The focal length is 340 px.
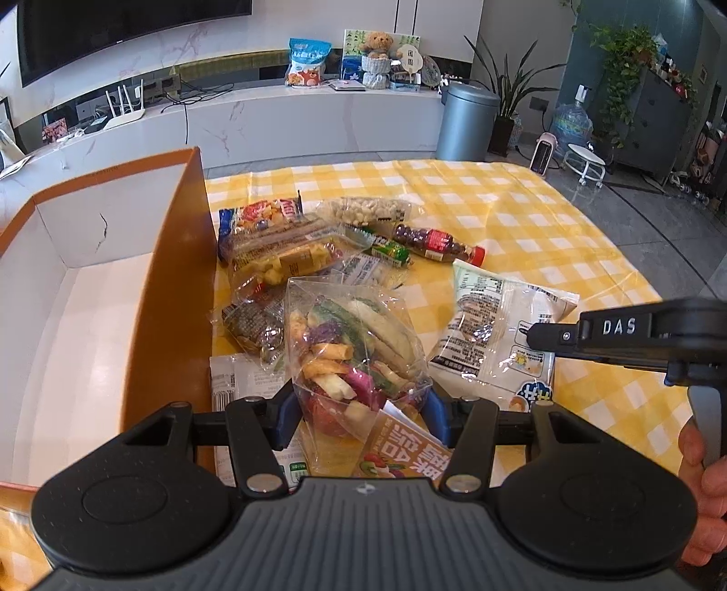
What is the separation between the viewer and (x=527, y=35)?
1.297 metres

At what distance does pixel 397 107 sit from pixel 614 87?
164.6 centimetres

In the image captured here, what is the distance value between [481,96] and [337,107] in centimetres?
60.8

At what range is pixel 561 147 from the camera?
166.0 cm

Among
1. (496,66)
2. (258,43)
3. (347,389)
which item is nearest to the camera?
(347,389)

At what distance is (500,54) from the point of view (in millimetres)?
1378

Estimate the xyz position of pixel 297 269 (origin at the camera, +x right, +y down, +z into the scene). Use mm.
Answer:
(-51, -26, 255)

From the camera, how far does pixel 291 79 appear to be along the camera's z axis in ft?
4.100

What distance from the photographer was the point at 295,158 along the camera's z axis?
1.346 meters

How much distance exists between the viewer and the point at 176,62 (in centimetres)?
103.0

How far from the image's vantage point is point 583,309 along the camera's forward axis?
31.3 centimetres

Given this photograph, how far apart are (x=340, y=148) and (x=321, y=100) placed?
0.812ft

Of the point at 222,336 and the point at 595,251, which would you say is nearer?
the point at 222,336

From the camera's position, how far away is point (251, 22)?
101.6cm

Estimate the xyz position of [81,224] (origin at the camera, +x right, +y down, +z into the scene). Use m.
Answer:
(-0.288, -0.080, 0.247)

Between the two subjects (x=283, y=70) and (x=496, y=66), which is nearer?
(x=283, y=70)

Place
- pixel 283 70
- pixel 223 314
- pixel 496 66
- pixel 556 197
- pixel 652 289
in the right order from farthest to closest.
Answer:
pixel 496 66 → pixel 283 70 → pixel 556 197 → pixel 652 289 → pixel 223 314

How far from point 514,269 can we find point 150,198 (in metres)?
0.380

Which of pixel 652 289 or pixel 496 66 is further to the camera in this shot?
pixel 496 66

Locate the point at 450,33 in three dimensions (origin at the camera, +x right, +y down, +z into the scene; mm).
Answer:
(440, -1362, 1265)

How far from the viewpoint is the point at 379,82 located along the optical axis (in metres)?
1.286

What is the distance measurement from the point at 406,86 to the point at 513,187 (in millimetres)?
1180

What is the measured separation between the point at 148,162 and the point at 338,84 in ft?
4.365
